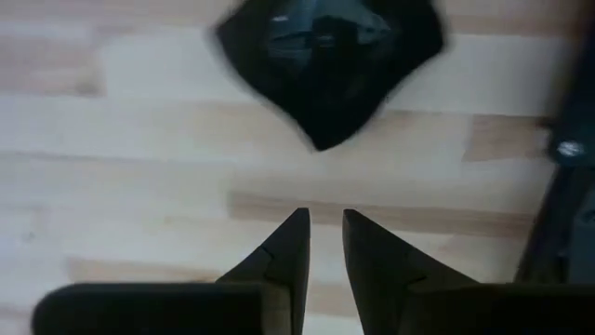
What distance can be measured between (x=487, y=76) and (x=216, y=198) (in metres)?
0.195

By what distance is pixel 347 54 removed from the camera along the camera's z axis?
16.7 cm

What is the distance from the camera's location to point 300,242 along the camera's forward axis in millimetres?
79

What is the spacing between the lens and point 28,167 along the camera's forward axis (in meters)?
0.238

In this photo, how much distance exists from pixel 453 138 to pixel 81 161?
26.5 cm

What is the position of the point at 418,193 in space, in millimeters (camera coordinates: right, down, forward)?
(82, 16, 210)

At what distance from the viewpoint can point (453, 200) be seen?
209 millimetres

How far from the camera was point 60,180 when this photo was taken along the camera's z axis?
239 millimetres

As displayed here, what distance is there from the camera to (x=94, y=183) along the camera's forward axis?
23.7cm

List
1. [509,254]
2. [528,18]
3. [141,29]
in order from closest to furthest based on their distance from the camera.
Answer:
[528,18]
[141,29]
[509,254]

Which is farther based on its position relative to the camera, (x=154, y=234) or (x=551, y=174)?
(x=154, y=234)

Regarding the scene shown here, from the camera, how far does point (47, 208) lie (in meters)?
0.252

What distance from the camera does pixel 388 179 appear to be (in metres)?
0.208

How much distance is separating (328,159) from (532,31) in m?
0.133

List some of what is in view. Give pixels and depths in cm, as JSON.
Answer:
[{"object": "plate", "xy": [327, 56], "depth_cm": 16.7}]

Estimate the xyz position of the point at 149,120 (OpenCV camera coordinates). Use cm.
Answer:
(-10.4, -3.4, 21.0)

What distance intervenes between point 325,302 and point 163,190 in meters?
0.163

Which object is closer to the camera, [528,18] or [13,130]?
[528,18]
